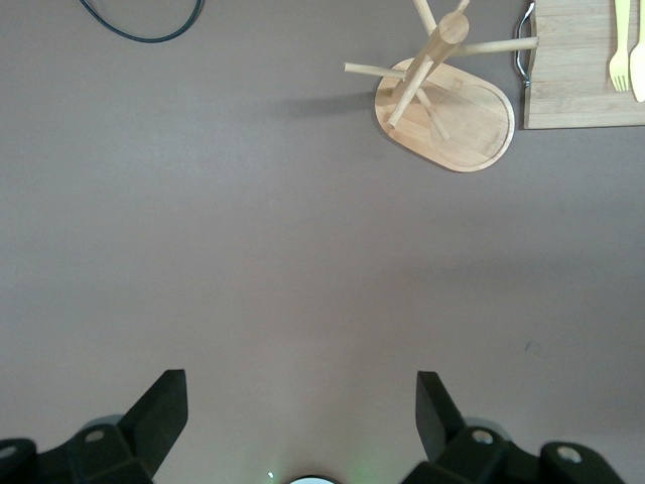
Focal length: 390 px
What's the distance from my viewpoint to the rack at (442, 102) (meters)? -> roughly 0.588 m
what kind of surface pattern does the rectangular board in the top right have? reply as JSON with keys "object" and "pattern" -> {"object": "rectangular board", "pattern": "wood grain"}
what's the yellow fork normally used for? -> It's used for picking up and eating food.
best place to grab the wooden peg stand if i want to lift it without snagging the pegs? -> by the edge of its base
